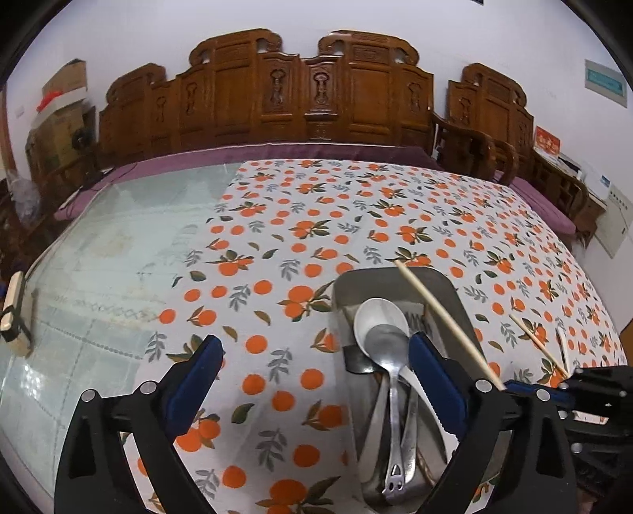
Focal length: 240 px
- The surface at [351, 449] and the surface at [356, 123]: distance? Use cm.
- roughly 126.3 centimetres
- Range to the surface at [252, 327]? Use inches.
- roughly 9.5 inches
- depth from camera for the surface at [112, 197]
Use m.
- roughly 0.496 metres
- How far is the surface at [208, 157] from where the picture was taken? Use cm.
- roughly 96.7 centimetres
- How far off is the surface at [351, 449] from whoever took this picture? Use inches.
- roughly 6.1 inches
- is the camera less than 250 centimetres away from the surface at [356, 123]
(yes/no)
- yes
